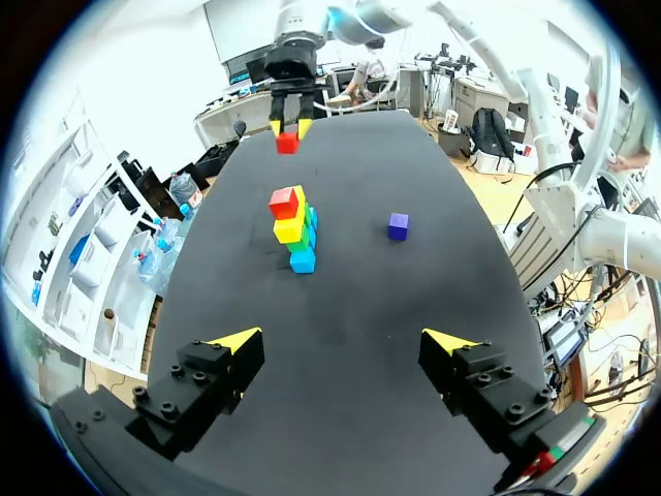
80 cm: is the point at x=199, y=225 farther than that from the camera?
No.
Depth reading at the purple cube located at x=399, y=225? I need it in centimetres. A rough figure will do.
Roughly 33 cm.
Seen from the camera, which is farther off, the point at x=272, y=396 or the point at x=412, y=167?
The point at x=412, y=167.
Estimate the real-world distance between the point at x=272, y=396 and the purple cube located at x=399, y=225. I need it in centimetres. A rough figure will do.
Roughly 31 cm.
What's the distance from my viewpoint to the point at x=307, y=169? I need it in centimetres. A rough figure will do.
Roughly 52 cm.
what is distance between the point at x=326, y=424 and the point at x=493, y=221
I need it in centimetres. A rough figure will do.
Roughly 157 cm.
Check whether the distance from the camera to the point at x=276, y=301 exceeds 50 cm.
No.
